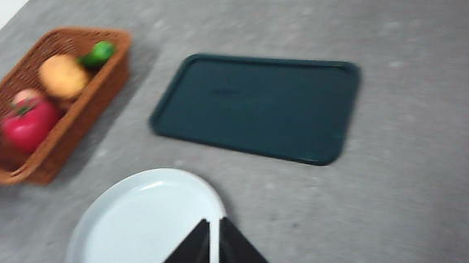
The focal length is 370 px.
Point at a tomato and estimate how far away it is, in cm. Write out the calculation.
Location: (26, 126)
Edges: (11, 143), (48, 101)
Apparent size = √((48 − 11)² + (143 − 101)²) = 56 px
True size ≈ 7.7 cm
Distance from the camera = focal length × true size / apparent size = 370 × 7.7 / 56 = 50.9 cm
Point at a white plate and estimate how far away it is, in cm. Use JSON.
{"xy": [137, 222], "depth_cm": 43.9}
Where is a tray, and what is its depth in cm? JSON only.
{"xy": [285, 109], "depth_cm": 47.6}
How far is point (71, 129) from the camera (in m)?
0.520
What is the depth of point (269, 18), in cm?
60.2
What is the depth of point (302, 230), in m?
0.381
